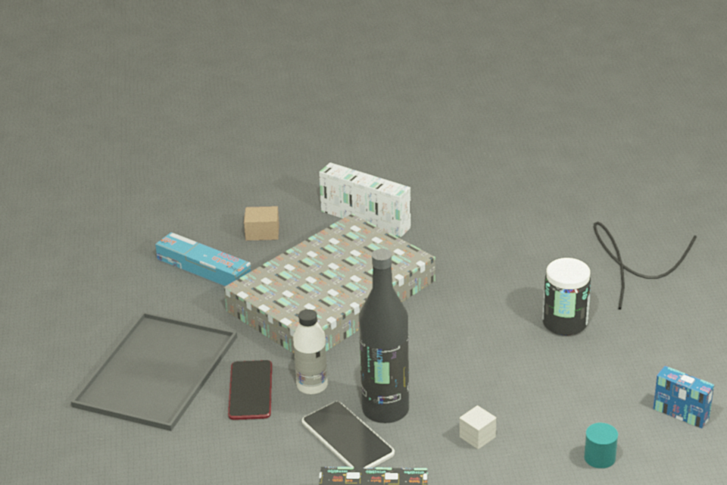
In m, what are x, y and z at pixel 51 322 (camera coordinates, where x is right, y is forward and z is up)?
(-0.547, 2.543, -0.140)

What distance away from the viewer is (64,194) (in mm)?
2885

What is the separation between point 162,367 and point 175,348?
0.05 metres

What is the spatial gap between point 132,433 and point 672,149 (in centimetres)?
129.2

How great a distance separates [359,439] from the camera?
2.26 metres

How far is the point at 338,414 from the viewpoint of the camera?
91.00 inches

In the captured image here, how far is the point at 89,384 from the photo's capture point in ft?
7.84

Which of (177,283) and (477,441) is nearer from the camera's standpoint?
(477,441)

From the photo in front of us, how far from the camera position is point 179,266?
2664 mm

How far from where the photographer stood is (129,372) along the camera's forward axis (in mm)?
2419

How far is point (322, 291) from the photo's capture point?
2.51 meters

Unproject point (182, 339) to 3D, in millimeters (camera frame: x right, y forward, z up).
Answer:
(-311, 2489, -165)

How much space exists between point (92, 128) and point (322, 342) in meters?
1.01

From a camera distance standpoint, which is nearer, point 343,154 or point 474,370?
point 474,370

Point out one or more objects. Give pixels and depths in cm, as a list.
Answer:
- block [477, 427]: 222.9 cm
- phone [250, 389]: 236.6 cm

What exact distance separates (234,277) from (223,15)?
3.707 ft

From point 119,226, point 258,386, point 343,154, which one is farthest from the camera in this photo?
point 343,154

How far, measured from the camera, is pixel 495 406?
7.638 feet
